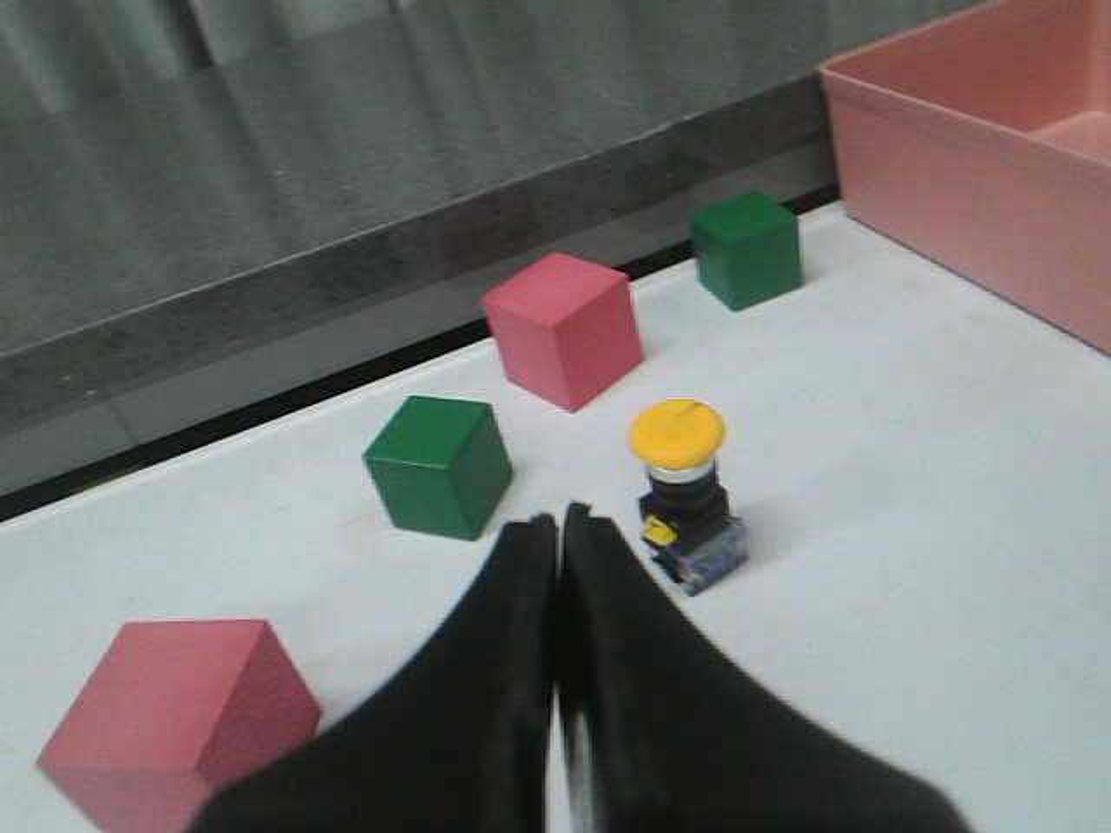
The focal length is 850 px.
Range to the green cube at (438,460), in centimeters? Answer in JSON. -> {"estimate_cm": 39.3}
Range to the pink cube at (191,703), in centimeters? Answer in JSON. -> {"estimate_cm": 29.9}
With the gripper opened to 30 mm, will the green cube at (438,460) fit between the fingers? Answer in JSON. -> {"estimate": false}
